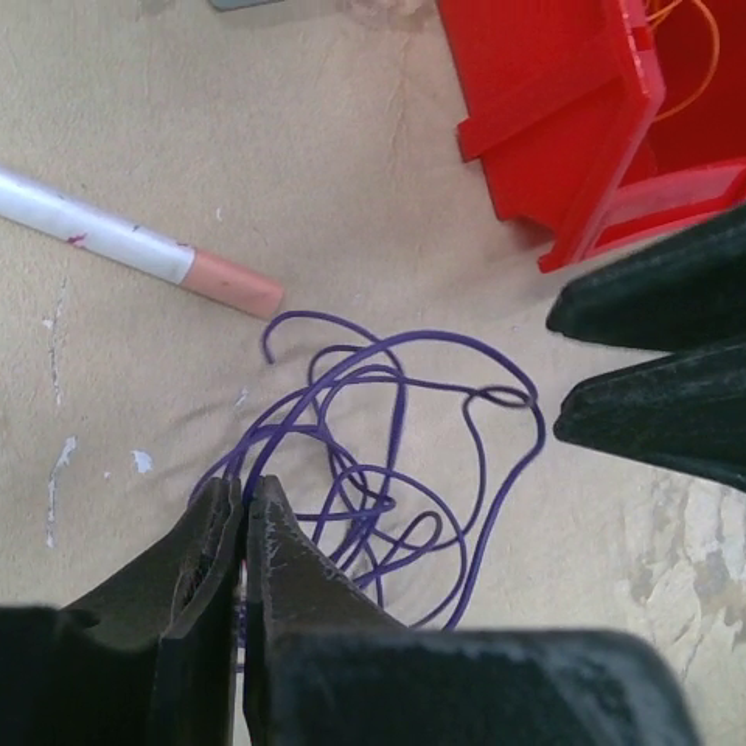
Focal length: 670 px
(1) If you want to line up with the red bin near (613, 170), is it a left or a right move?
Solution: right
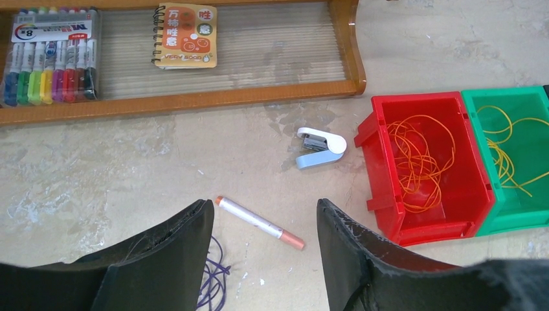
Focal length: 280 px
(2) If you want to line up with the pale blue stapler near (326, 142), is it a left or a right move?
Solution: right
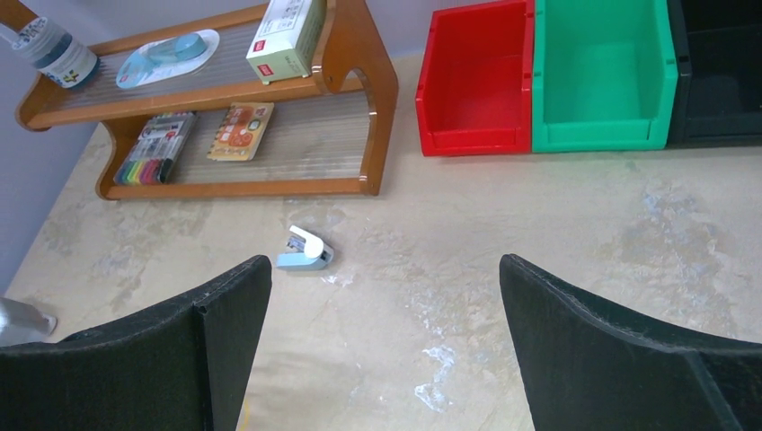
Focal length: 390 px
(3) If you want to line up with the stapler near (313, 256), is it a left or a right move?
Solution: left
